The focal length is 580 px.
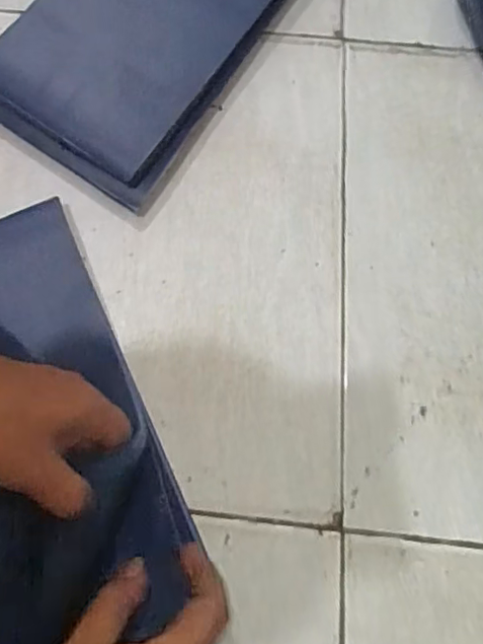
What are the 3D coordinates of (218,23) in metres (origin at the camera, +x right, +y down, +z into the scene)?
(-0.018, -0.253, 0.448)

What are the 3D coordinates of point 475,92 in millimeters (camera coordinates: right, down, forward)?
(209, -207, 508)

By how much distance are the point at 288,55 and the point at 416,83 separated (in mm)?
118

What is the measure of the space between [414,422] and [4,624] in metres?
0.311

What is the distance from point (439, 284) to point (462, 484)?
0.142 meters

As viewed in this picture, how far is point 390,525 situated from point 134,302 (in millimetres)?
240

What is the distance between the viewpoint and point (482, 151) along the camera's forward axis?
0.505 meters

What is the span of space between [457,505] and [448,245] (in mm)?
189

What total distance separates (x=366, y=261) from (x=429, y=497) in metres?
0.172

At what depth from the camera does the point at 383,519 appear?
0.471m

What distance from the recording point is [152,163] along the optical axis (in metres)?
0.449

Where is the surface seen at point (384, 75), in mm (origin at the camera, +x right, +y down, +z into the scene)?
(131, -226, 507)

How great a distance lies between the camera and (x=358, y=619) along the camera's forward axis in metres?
0.461

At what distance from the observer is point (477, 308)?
1.619 feet

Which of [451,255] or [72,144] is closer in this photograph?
[72,144]

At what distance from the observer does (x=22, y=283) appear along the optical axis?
1.435 ft

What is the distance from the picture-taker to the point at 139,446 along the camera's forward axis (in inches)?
16.42

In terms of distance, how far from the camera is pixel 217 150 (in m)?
0.485

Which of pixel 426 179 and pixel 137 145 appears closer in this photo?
pixel 137 145

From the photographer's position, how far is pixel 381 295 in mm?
486
